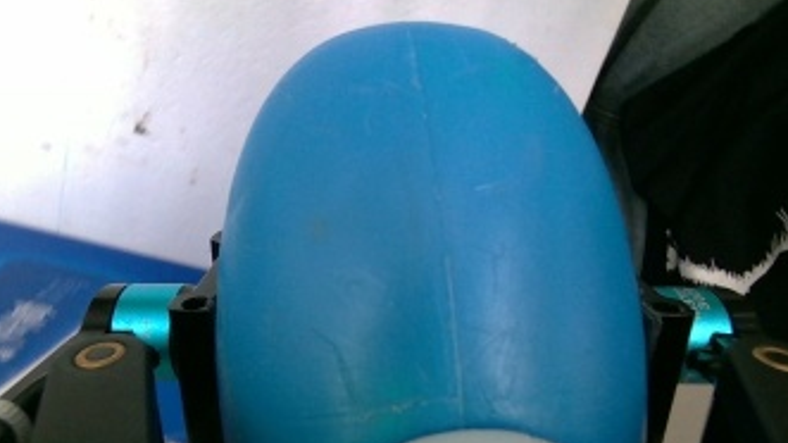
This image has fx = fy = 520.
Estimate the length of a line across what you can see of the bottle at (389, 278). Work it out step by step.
Physical size: about 5.9 cm
Opposite edges: (220, 278), (634, 278)
Size in pixels = 634 - 220 = 414 px
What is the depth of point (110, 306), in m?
0.089
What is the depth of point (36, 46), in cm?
28.8
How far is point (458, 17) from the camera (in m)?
0.297
